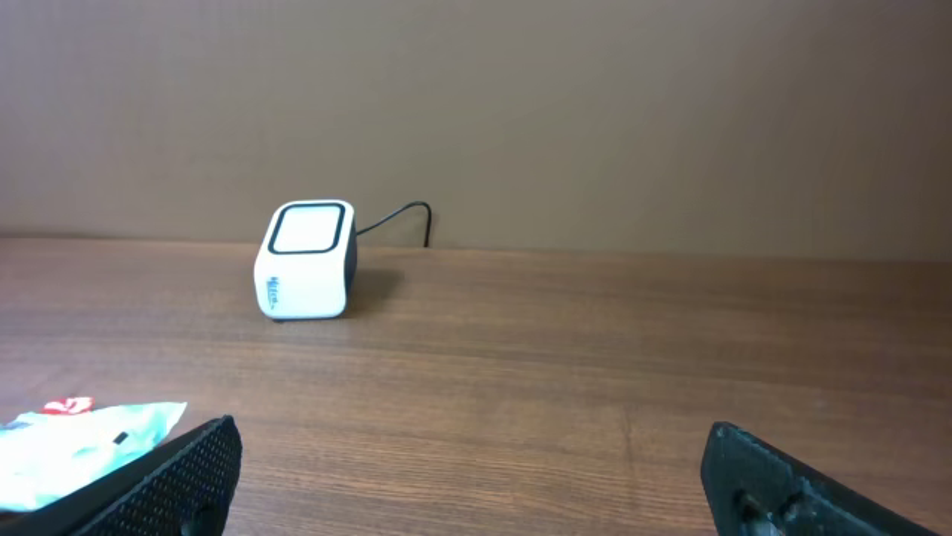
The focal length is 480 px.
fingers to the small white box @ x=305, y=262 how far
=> 41.2 centimetres
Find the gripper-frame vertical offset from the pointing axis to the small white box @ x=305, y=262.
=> down 12.1 centimetres
